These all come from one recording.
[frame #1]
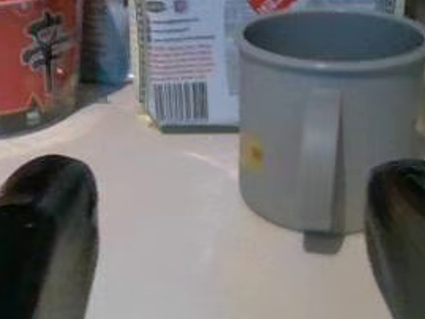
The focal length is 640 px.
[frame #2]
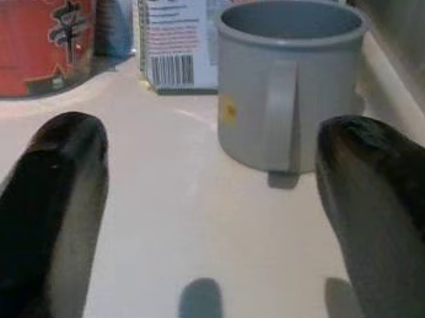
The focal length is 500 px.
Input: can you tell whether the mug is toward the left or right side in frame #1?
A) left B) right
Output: B) right
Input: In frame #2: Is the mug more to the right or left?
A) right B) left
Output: A) right
